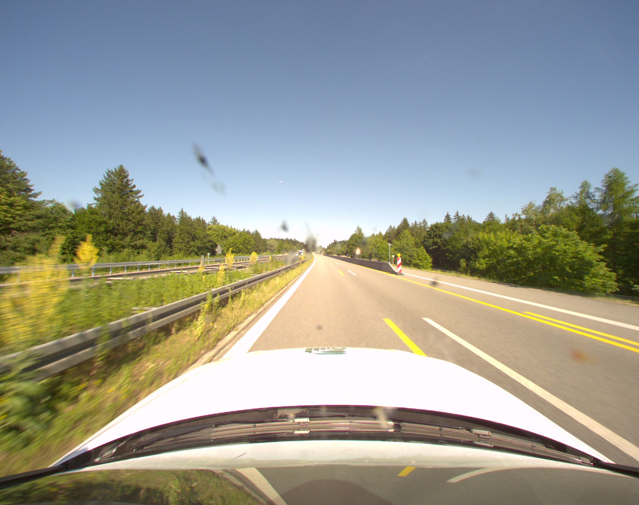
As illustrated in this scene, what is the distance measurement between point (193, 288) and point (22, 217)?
42.5m

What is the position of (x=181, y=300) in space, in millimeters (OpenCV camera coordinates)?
(-2392, 817, 4382)

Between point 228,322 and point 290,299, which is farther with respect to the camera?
point 290,299

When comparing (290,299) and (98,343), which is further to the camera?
(290,299)

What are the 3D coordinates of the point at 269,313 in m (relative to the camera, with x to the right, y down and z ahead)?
(-1.38, 1.64, 6.89)

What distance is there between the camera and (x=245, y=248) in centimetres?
6916

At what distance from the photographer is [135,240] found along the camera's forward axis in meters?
40.7

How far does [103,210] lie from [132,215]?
369 centimetres

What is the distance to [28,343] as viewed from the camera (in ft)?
7.67

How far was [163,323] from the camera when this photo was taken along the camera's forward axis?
3732 millimetres

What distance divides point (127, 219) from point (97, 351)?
1903 inches

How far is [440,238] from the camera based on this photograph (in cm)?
6107

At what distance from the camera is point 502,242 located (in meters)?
17.3

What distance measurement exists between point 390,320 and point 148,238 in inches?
2024

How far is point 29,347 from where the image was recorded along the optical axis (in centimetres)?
234

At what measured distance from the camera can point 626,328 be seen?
4727 mm

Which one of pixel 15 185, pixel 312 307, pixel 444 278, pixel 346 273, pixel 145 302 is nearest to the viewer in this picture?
pixel 145 302

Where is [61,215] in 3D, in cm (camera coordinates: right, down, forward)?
(-3308, -463, 3248)

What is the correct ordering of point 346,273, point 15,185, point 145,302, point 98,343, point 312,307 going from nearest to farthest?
point 98,343 < point 145,302 < point 312,307 < point 346,273 < point 15,185

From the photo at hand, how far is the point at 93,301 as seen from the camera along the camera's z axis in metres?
3.51

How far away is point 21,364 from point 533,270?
64.9ft

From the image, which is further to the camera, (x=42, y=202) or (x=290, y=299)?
(x=42, y=202)

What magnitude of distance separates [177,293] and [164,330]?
0.98 metres
